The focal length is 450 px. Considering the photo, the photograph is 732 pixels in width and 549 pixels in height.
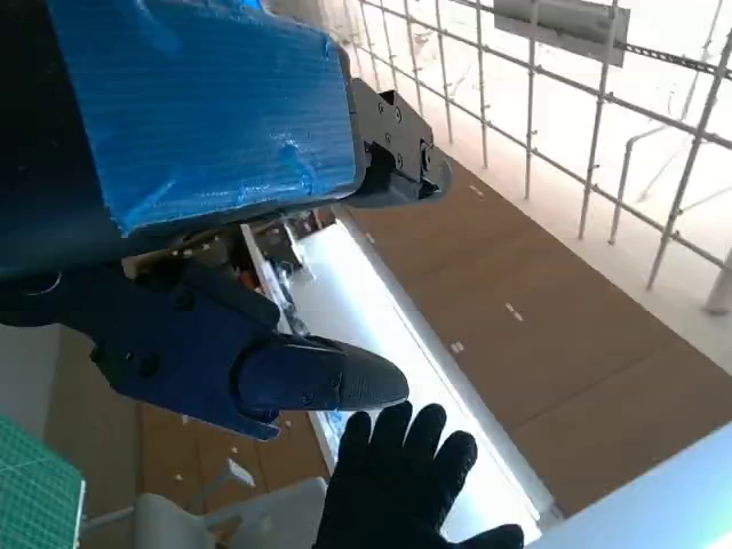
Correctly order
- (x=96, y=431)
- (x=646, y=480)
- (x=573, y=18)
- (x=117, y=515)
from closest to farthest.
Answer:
(x=646, y=480)
(x=117, y=515)
(x=96, y=431)
(x=573, y=18)

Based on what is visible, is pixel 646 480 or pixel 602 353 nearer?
pixel 646 480

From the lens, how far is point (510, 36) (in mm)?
2976

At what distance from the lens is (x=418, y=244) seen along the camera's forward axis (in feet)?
8.51

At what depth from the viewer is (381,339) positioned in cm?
243.8

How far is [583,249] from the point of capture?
256.5 centimetres

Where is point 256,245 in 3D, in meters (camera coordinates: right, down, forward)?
(-0.776, -0.231, 3.239)

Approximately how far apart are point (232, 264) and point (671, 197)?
2.66 m

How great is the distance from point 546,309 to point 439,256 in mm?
641

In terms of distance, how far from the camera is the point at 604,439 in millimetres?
1664

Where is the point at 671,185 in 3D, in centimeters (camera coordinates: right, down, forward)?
(162.8, -48.5, 235.1)

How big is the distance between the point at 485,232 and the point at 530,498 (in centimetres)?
135.4

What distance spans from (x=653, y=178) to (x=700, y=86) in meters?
0.49

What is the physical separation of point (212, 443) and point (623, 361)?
1.77m

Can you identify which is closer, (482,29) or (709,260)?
(709,260)

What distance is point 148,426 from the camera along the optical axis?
208.8 cm

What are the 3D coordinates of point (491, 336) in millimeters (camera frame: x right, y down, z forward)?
(584, 274, 2065)

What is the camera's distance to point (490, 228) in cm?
252.9

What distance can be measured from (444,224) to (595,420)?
1.33 meters

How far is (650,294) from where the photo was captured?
2239mm

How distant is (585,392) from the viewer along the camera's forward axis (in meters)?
1.79

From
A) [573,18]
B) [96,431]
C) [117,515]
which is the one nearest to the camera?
[117,515]

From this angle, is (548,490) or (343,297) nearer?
(548,490)
